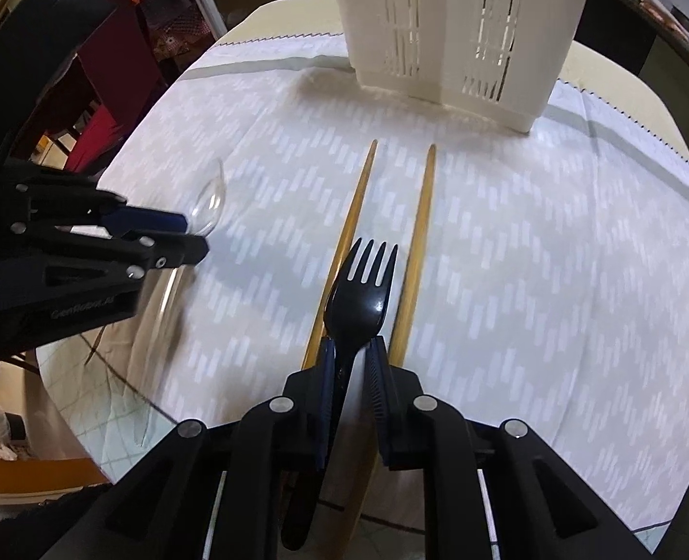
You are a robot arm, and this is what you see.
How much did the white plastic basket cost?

I can't tell the basket's price from a photo.

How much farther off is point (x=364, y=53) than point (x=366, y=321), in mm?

About 30 mm.

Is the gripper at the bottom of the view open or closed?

Nearly closed, with a narrow gap

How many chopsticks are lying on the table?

Two chopsticks

